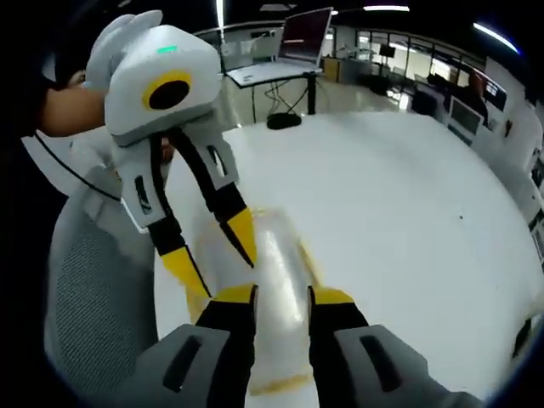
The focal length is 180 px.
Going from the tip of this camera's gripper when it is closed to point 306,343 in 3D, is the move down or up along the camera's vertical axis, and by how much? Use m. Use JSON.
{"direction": "down", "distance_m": 0.100}

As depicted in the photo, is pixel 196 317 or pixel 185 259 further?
pixel 196 317

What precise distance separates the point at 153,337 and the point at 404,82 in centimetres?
525.0

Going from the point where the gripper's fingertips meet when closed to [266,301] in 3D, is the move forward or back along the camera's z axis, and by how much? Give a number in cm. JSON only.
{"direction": "forward", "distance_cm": 6.9}

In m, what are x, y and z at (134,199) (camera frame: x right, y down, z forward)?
(-0.095, -0.005, 0.090)

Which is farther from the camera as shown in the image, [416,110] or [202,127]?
[416,110]

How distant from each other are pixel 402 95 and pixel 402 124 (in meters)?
4.232

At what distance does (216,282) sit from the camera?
21.3 cm

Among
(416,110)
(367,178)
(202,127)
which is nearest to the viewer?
(202,127)

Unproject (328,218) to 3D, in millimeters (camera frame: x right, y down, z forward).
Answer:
(75, 17, 267)

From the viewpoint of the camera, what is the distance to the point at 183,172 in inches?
14.70

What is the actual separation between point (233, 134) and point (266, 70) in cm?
27.5

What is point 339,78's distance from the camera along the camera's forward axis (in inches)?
136.52

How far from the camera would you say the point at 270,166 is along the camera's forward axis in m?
0.357

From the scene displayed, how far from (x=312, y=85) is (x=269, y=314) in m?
0.794

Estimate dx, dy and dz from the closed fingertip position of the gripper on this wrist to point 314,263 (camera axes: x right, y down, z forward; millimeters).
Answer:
(34, 19, 96)

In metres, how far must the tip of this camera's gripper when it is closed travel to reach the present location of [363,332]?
0.077

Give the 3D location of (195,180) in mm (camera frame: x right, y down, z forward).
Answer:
(-178, -55, 351)

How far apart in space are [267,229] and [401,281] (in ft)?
0.690

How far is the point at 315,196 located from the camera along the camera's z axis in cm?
29.7

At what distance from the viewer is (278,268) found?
0.732 feet

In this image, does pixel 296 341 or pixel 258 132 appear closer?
pixel 296 341

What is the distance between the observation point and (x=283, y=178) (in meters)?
0.329

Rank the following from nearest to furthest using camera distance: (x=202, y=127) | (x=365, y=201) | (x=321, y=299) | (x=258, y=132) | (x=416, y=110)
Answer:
1. (x=321, y=299)
2. (x=202, y=127)
3. (x=365, y=201)
4. (x=258, y=132)
5. (x=416, y=110)

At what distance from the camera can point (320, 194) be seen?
0.300m

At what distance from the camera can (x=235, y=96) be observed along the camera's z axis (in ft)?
6.671

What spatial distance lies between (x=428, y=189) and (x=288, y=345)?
39.7 cm
